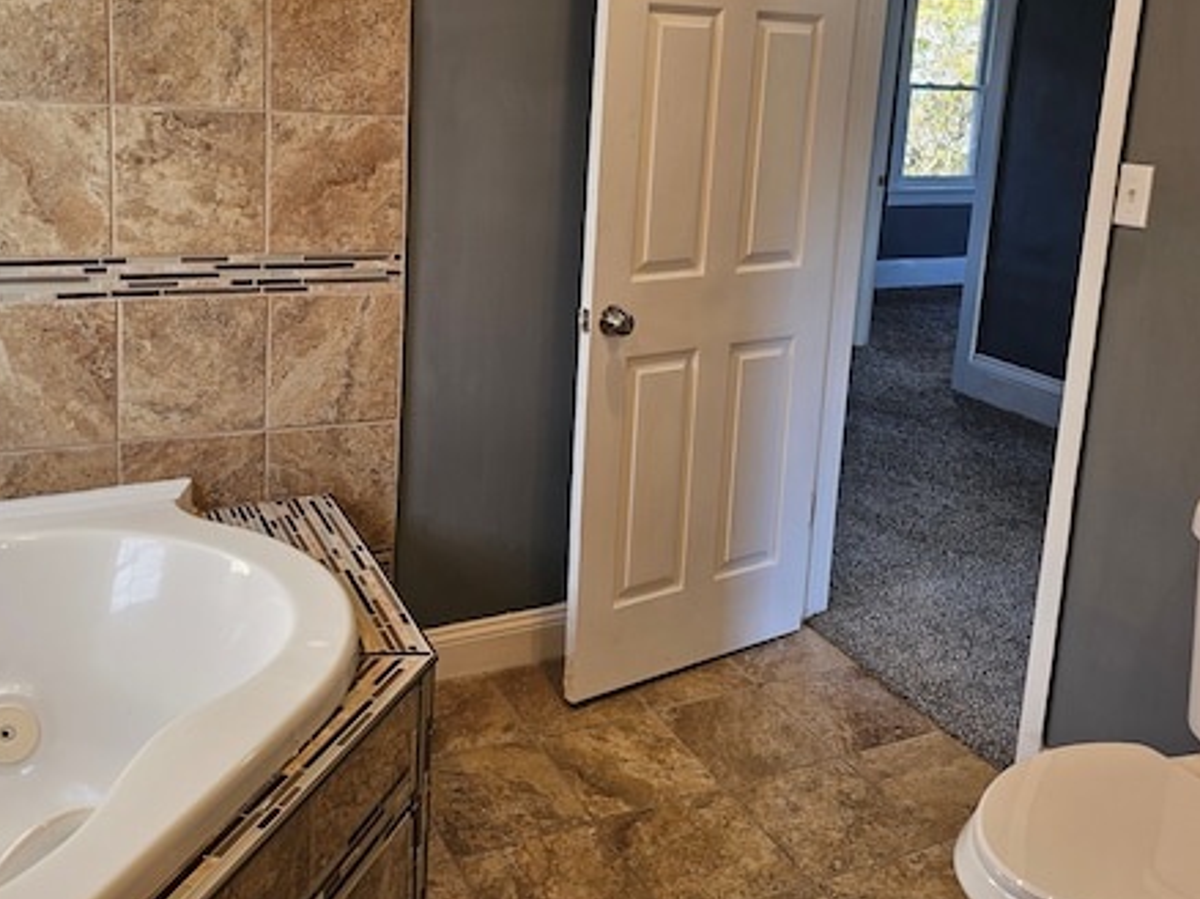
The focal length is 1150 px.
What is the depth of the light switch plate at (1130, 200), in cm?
203.6
